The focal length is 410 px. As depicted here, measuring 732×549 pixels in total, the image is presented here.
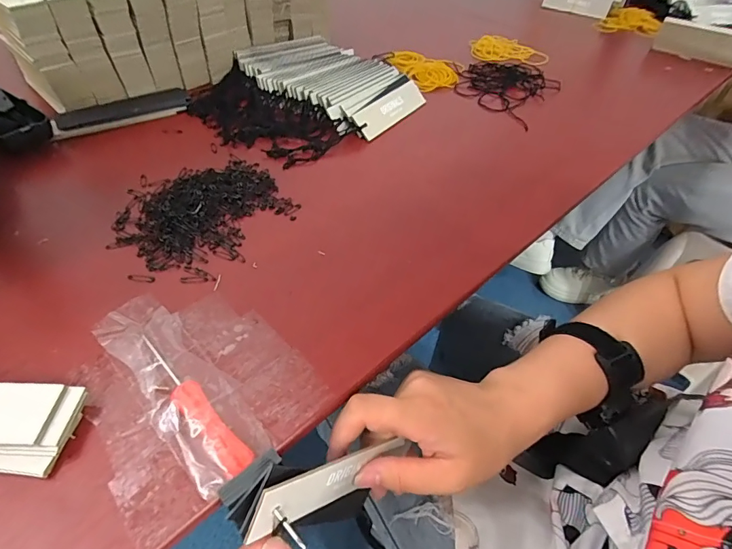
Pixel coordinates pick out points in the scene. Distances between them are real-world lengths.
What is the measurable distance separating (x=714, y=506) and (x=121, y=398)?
12.30 inches

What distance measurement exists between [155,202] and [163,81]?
0.217 m

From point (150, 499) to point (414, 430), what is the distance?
14.0 cm

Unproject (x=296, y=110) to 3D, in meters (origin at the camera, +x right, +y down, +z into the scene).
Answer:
(-0.080, -0.187, 0.468)

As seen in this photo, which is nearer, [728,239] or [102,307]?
[102,307]

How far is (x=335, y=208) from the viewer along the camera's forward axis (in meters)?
0.367

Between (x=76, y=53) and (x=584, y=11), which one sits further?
(x=584, y=11)

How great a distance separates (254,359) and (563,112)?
1.703 ft

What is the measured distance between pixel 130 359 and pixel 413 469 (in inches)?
7.20

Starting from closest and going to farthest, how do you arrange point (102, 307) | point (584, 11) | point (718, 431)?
point (718, 431)
point (102, 307)
point (584, 11)

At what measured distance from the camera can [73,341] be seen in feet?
0.843

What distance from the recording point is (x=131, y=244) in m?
0.319

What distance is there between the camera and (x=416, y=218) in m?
0.369

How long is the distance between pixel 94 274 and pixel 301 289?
0.149 metres

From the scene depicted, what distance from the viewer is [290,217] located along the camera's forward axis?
0.352 meters

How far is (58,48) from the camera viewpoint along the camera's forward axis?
1.326 ft

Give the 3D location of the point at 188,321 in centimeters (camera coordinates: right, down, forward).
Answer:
(-11.8, 3.1, 27.3)

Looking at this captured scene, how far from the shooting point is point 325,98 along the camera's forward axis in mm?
455

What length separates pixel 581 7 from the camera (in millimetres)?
862

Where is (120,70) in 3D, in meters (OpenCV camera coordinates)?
(-0.268, -0.223, 0.448)

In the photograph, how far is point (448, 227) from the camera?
363 millimetres

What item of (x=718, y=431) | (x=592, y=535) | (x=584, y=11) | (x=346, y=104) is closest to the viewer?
(x=718, y=431)
